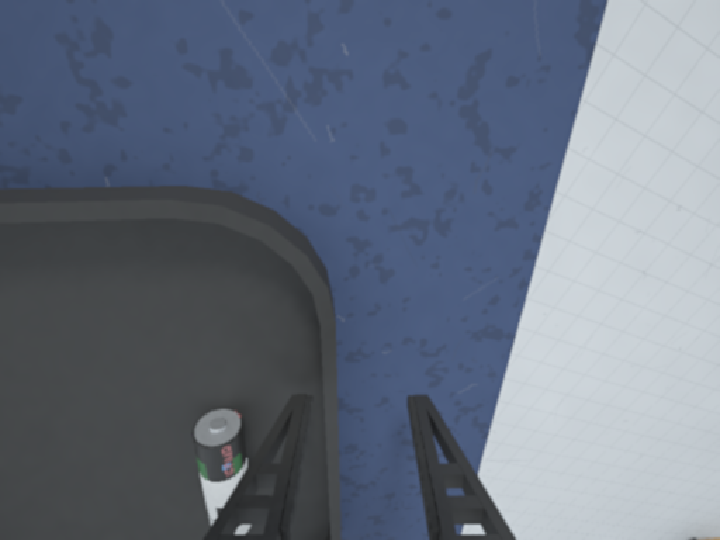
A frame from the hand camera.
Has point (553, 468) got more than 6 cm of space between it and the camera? yes
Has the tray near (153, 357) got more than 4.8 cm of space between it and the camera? yes
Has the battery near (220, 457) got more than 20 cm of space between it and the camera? no
